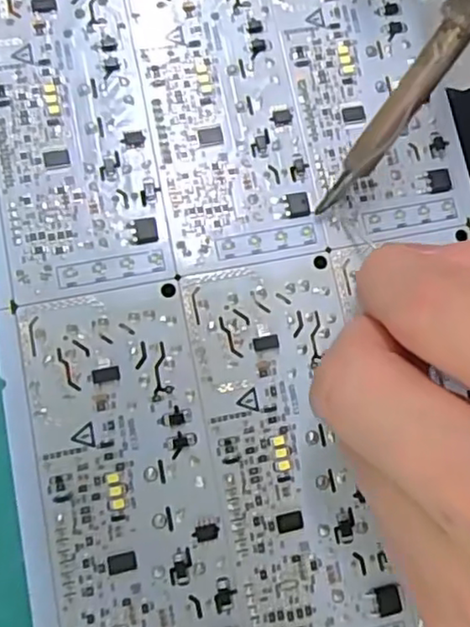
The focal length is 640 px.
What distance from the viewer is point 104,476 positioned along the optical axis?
164mm

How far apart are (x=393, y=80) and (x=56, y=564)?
160 millimetres

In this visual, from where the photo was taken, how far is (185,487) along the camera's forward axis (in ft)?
0.542

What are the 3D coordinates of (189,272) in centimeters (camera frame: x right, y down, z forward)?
(-1.2, -1.1, 17.3)

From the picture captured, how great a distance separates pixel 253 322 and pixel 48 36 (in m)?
0.099

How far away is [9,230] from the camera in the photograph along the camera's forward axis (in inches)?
6.77

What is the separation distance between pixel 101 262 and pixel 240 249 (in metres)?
0.037

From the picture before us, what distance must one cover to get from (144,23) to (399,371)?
0.408 ft

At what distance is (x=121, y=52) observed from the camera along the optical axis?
180 millimetres

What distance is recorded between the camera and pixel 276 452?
0.551ft

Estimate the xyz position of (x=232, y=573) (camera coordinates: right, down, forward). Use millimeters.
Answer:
(0, 64, 163)

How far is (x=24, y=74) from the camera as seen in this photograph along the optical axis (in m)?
0.178

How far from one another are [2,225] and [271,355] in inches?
3.11

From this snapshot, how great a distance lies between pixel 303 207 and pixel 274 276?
0.82 inches

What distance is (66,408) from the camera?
16.6 centimetres

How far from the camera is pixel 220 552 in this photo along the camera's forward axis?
6.43 inches

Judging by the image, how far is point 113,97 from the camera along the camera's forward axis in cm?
17.9

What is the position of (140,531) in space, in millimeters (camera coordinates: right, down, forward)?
(-23, 53, 163)
